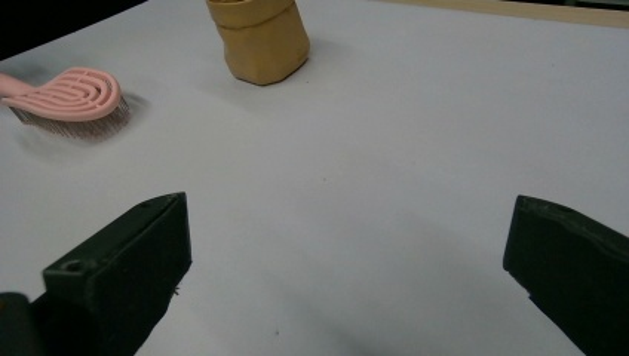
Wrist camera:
ok so the hairbrush at (70,94) and point (476,177), which one is further away from the camera in this shot
Looks like the hairbrush at (70,94).
ok so point (435,122) and the cup at (260,37), which one is further away from the camera in this shot
Looks like the cup at (260,37).
ok so point (292,181) and point (463,334), which one is further away from the camera in this shot
Looks like point (292,181).
ok so point (61,85) and point (27,181), which one is further away from the camera in this shot
Looks like point (61,85).
Tell me the distance from the viewpoint to point (46,103). Report lengths in cm.
Roughly 28.6 centimeters.
Can you measure the hairbrush at (70,94) to the cup at (260,37), in cm?
18.7 centimeters
What is the Euclidean distance between point (46,103) and point (463,334), in cm?
I get 36.4 centimeters.
